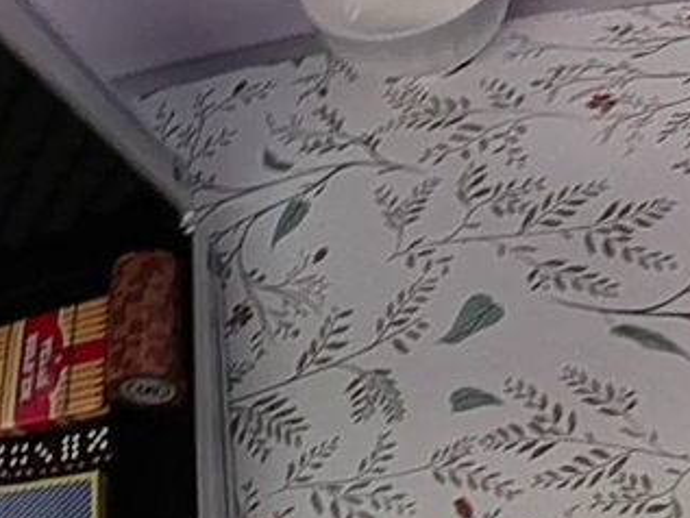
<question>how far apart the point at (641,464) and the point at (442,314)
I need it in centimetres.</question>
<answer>11.4</answer>
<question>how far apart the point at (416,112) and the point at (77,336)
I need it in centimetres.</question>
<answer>22.1</answer>
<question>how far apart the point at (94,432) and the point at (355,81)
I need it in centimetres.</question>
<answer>25.2</answer>
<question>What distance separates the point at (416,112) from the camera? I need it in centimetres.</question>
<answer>41.2</answer>
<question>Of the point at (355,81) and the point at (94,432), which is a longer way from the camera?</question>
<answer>point at (355,81)</answer>
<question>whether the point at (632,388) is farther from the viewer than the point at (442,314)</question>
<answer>no</answer>
